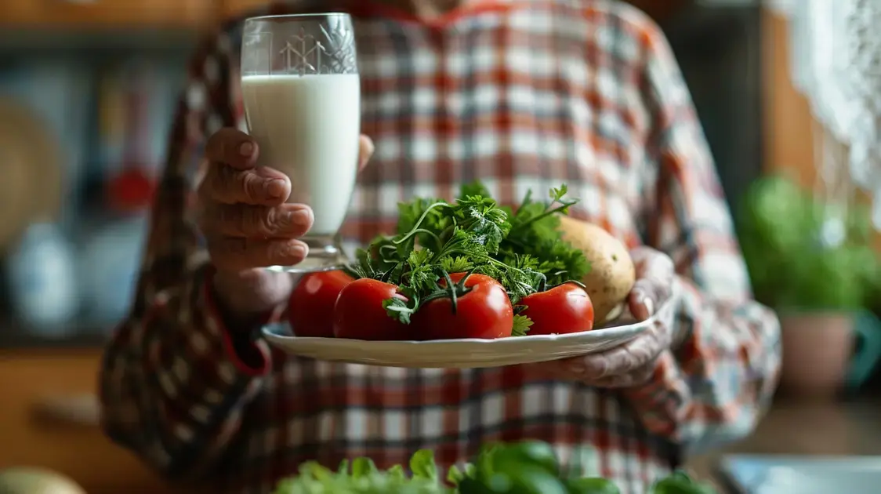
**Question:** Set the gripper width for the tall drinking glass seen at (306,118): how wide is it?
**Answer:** Approximately 76 millimeters.

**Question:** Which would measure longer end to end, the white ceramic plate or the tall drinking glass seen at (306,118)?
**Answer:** The white ceramic plate.

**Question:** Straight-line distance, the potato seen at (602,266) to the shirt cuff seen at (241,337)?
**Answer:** Approximately 314 millimeters.

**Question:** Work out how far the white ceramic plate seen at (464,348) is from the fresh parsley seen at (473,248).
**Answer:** Approximately 99 millimeters.

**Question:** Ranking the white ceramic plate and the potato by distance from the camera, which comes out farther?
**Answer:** The potato.

